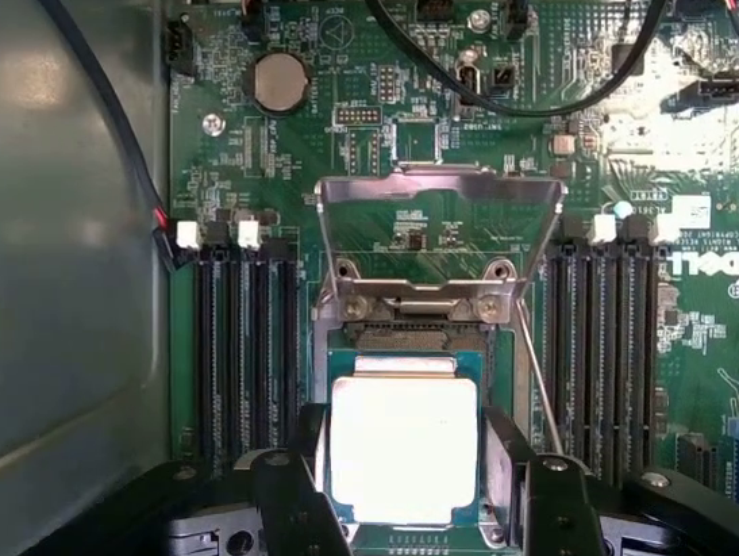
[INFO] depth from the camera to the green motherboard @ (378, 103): 18.8 centimeters
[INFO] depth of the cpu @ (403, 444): 14.0 centimeters
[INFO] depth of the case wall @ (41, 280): 12.4 centimeters
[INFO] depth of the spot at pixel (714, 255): 18.6 centimeters
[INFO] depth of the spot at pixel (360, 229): 19.0 centimeters
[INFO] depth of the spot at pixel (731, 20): 17.0 centimeters
